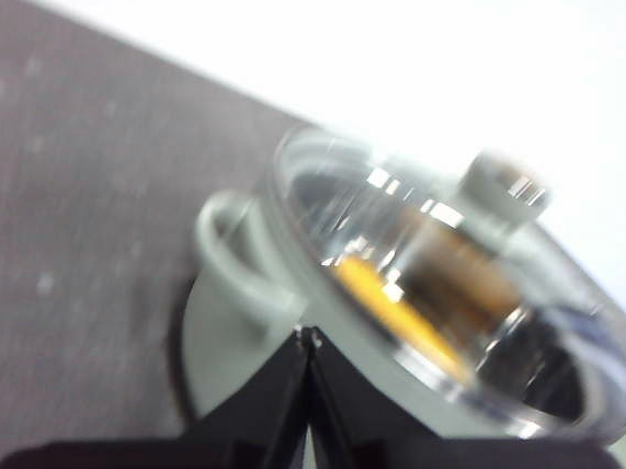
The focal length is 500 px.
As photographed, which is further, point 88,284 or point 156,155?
point 156,155

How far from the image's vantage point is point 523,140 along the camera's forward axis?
1.003 meters

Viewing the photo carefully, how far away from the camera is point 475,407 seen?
0.645ft

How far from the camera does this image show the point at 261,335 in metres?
0.220

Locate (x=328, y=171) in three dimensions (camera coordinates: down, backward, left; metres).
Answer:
(-0.044, -0.346, -0.011)

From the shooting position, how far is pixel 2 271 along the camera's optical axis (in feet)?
0.986

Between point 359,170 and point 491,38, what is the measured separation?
2.020 feet

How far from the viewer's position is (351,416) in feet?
0.276

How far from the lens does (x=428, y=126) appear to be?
3.039ft

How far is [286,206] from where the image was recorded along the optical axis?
23.2cm

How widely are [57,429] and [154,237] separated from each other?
0.591 ft

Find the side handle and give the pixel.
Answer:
(236, 259)

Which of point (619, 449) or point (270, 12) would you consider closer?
point (619, 449)

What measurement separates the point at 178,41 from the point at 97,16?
10.7 centimetres

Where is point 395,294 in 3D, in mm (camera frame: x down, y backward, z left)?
(42, -352, -58)

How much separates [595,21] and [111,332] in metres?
0.936

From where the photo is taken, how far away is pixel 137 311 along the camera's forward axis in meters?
0.329

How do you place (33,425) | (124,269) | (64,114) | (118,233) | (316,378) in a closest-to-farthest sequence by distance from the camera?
(316,378) < (33,425) < (124,269) < (118,233) < (64,114)
